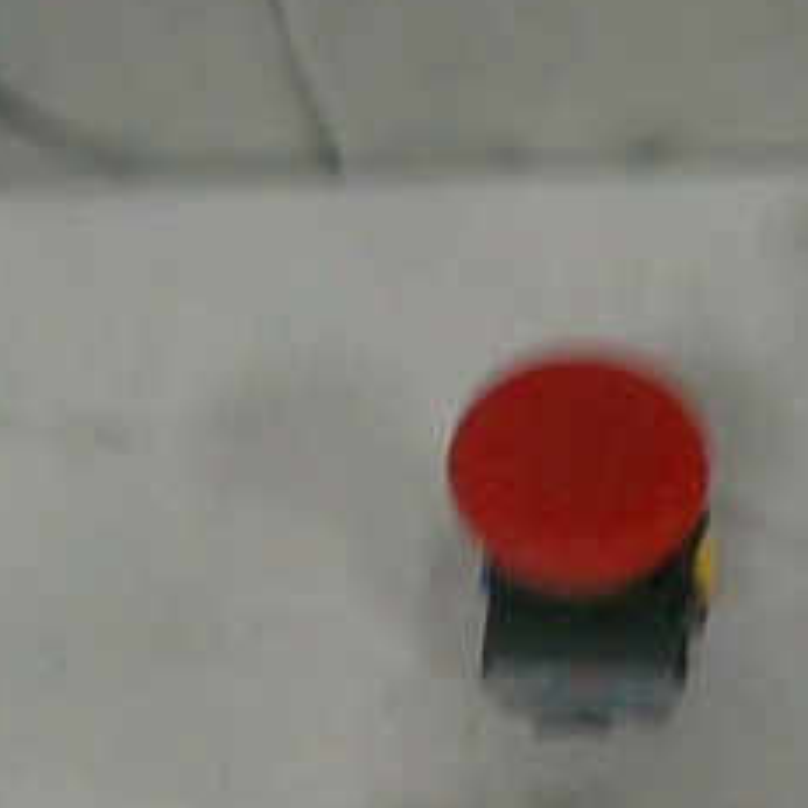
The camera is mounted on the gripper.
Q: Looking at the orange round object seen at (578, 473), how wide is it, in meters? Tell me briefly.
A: Just about 0.036 m.
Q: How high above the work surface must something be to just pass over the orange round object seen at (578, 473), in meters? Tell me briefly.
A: It reaches 0.077 m.
